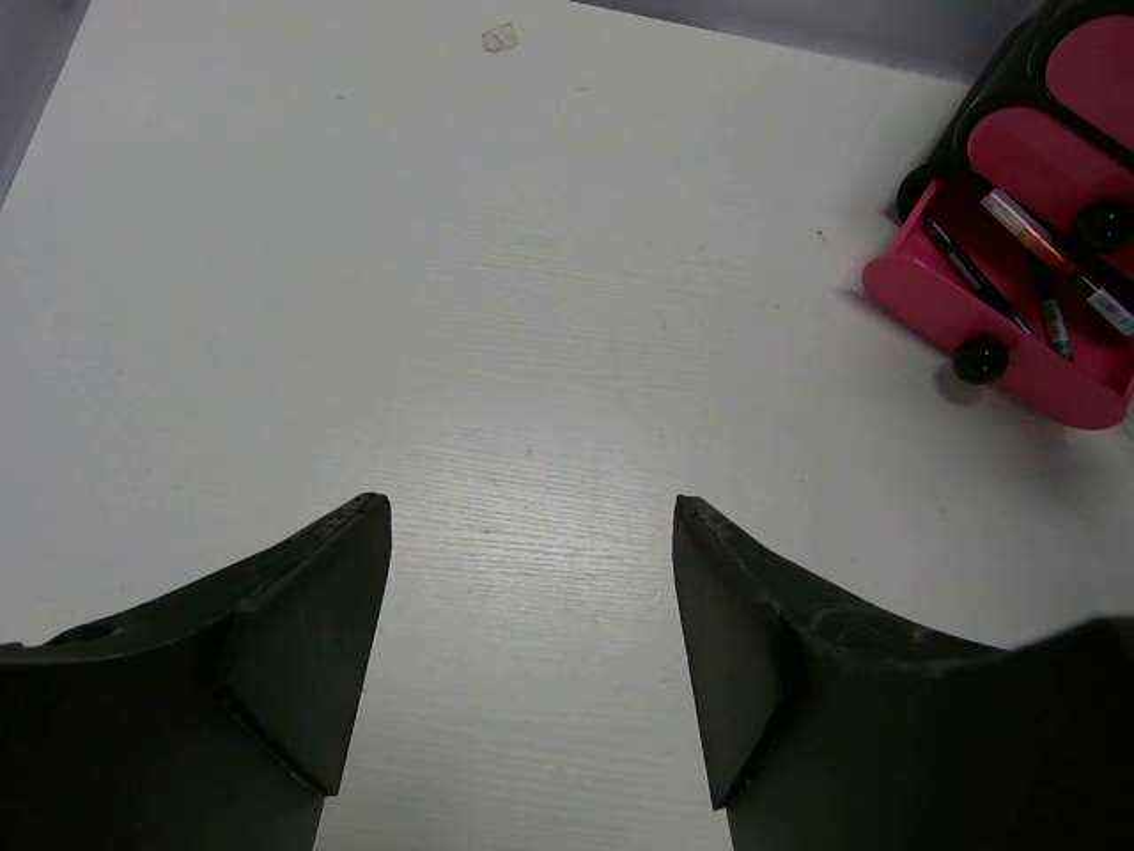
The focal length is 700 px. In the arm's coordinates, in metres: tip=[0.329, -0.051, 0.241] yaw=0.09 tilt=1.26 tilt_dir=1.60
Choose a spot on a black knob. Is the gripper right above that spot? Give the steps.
Black knob: at (982, 355)
Spot straight below the gripper: (468, 622)
Error right in the image ≈ 0.301 m
Error up in the image ≈ 0.158 m
Image right, in the arm's axes = (cos(yaw), sin(yaw)) = (cos(0.09), sin(0.09)) = (0.996, 0.090)
Image up, in the arm's axes = (-sin(yaw), cos(yaw)) = (-0.090, 0.996)
Move = error right × image right + error up × image up = 0.301 × (0.996, 0.090) + 0.158 × (-0.090, 0.996) = (0.286, 0.184) m
Target = tip + move = (0.329, -0.051) + (0.286, 0.184) = (0.615, 0.133) m
Length of the move = √(0.286² + 0.184²) = 0.340 m
Lined up (within 0.02 m)? 0.340 ≥ 0.02, so no
